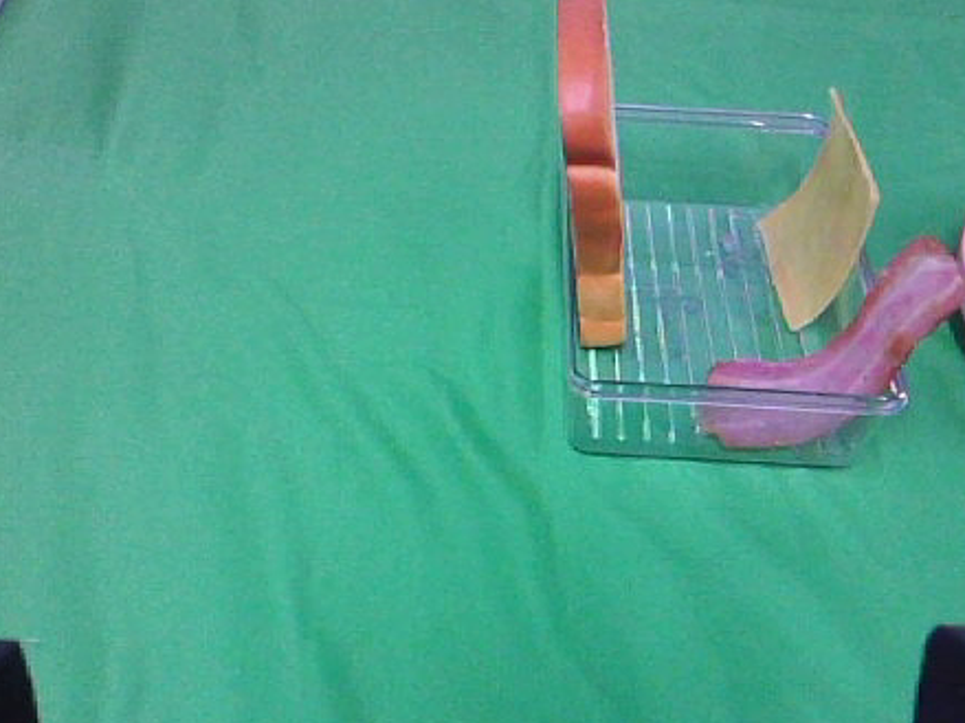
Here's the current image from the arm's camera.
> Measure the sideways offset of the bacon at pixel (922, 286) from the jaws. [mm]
Right 180mm.
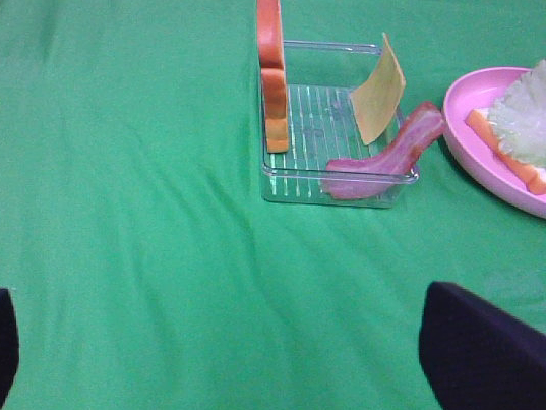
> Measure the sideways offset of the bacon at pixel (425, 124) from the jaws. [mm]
Right 180mm.
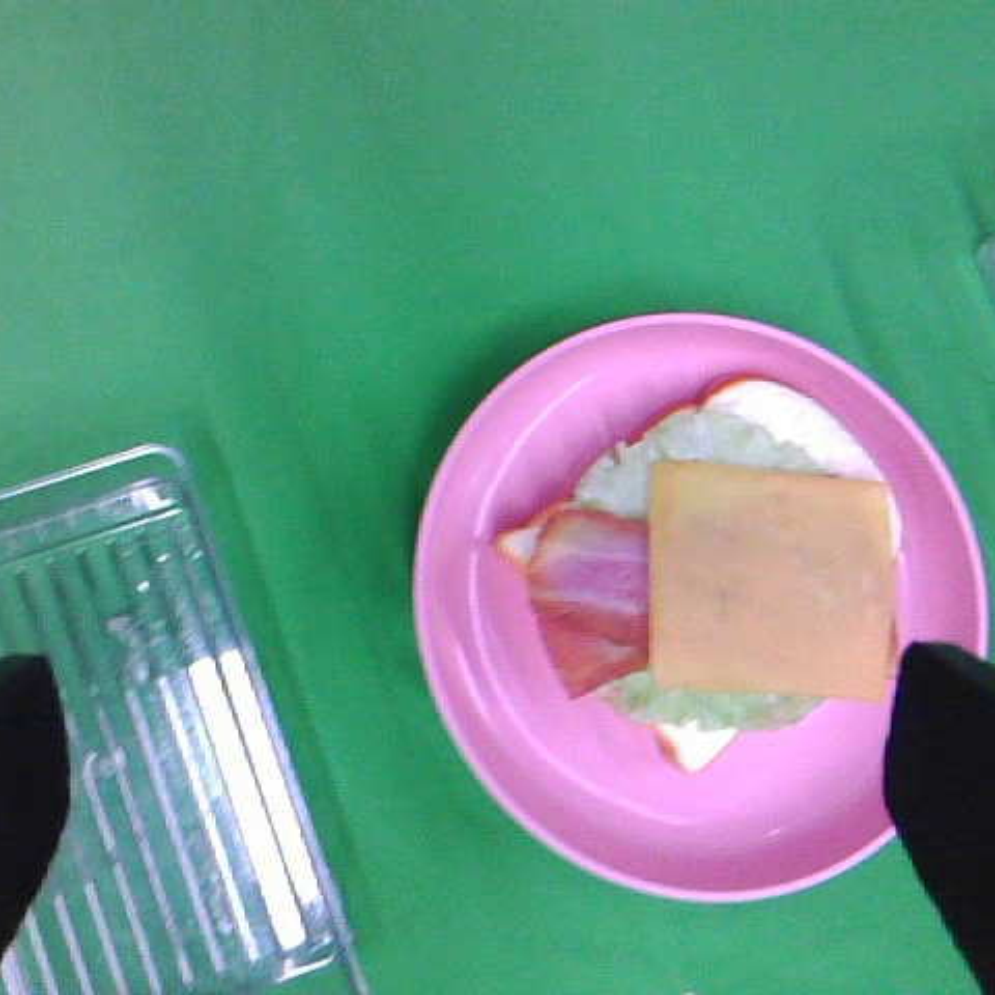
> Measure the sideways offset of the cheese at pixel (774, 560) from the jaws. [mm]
Right 109mm.
